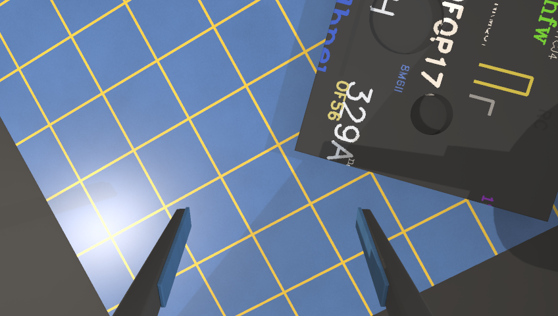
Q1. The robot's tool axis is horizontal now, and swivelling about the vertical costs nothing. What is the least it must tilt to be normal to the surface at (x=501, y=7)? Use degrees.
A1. 90 degrees

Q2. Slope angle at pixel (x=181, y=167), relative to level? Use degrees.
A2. 0 degrees

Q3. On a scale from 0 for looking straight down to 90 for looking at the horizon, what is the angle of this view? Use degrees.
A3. 6 degrees

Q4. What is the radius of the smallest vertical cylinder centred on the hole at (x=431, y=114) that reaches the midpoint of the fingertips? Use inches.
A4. 3 in

